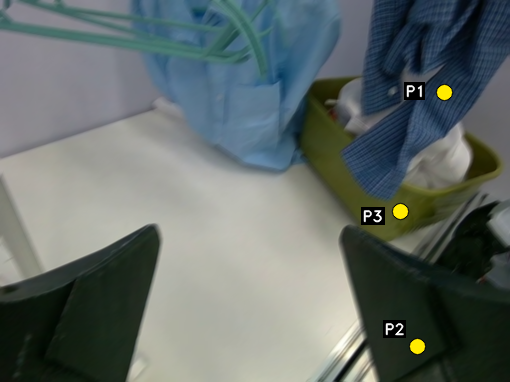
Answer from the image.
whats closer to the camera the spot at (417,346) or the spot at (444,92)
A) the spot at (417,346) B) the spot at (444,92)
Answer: A
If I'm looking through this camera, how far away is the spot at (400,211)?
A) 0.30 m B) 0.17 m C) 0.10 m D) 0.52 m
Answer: D
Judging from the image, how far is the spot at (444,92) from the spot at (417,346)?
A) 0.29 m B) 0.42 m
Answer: B
